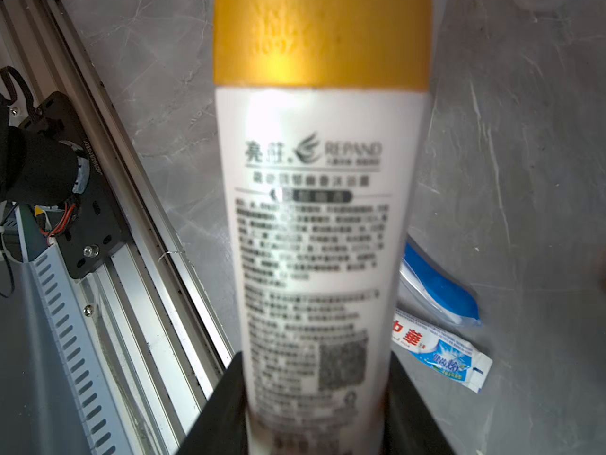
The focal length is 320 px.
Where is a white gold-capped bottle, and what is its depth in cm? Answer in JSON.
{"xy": [320, 186], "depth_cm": 5.4}
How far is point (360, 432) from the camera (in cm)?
6.7
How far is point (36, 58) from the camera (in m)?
0.40
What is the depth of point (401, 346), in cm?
22.4
